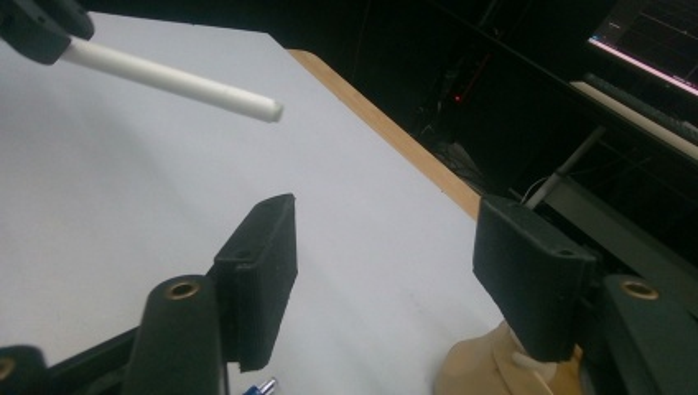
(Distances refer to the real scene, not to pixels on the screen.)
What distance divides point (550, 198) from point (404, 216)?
4.786 feet

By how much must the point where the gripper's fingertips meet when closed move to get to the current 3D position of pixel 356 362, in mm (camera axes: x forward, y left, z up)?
(110, 5, -94)

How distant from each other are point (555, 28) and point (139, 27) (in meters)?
1.830

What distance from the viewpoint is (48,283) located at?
188mm

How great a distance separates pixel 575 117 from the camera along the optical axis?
1.482m

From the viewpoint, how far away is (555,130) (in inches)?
60.00

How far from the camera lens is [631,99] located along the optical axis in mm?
1165

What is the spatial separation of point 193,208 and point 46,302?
0.333 ft

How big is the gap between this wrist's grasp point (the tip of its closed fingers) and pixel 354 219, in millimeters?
212

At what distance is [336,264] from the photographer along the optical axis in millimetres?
277

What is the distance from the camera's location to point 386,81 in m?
1.456

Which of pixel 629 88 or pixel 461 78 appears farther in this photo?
pixel 461 78

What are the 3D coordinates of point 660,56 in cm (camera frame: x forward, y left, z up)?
(120.1, -105.4, 48.2)

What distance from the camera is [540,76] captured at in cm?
96.8

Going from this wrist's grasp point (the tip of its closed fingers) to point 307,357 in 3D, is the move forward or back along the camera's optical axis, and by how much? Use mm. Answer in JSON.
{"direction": "forward", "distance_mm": 100}

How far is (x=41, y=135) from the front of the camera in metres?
0.255

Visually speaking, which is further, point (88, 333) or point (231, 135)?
point (231, 135)

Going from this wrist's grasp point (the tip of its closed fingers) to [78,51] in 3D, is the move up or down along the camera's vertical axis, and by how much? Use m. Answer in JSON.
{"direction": "up", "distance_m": 0.079}

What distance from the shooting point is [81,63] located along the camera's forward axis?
17.3 cm

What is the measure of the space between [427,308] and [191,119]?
0.891 ft

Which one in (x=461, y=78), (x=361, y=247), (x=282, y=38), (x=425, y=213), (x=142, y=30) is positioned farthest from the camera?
(x=461, y=78)

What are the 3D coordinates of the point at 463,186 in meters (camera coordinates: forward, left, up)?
(0.492, -0.157, 0.017)

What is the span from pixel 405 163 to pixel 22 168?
0.351 metres

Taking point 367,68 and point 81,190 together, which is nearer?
point 81,190

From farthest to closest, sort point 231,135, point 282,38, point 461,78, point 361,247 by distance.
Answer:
point 461,78, point 282,38, point 231,135, point 361,247

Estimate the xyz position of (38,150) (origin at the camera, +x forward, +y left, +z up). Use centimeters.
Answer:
(24.5, 21.5, 3.4)

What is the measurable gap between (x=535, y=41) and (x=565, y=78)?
23.2cm
